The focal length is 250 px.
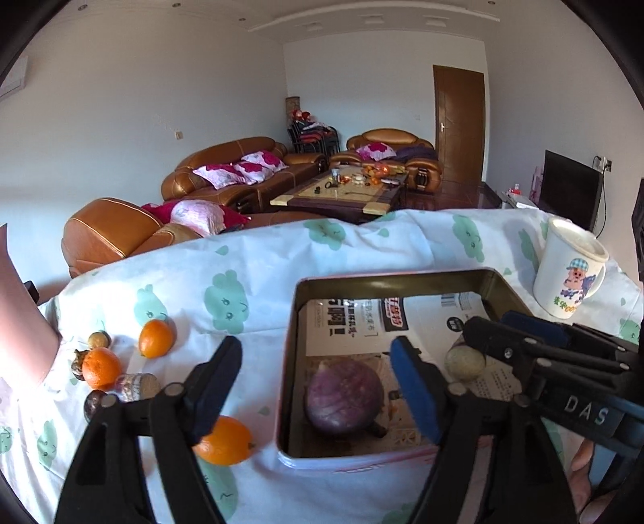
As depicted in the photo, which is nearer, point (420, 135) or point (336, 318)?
point (336, 318)

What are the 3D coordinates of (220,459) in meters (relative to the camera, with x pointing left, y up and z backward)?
(0.057, -0.112, -0.111)

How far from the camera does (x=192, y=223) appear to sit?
1097 mm

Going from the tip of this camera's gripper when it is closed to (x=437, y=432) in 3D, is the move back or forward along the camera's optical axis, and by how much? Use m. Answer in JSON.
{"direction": "back", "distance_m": 0.071}

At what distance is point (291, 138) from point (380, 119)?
1560 millimetres

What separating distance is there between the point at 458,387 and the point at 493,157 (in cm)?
439.9

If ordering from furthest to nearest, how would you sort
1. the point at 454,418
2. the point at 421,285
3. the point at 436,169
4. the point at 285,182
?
the point at 436,169 → the point at 285,182 → the point at 421,285 → the point at 454,418

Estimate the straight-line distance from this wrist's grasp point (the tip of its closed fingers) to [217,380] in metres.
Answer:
0.061

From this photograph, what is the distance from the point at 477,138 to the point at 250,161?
3.612 meters

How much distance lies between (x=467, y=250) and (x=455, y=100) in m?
4.347

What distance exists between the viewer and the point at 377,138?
3.300 metres

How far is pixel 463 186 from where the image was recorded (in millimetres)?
3432

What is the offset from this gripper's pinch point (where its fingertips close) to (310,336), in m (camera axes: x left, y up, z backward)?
(0.003, -0.019, -0.082)

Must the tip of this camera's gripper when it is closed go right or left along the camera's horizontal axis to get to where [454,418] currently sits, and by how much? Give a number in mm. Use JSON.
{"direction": "right", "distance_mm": 43}

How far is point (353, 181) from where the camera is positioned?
184.2 cm

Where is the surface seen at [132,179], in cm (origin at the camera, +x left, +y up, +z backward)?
(173.7, 91.8, -173.4)

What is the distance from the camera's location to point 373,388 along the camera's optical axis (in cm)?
12.4

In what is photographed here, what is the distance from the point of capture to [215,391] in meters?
0.077

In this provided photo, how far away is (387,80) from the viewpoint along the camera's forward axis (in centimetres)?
297.7

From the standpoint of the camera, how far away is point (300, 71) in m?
3.289

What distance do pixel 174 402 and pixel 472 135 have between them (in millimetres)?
4625

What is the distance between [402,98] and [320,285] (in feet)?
14.197

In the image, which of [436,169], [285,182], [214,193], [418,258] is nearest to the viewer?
[418,258]

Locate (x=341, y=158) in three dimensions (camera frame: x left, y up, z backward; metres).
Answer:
(-0.375, 1.644, -3.176)

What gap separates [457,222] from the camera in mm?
262

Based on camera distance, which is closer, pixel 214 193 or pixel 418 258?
pixel 418 258
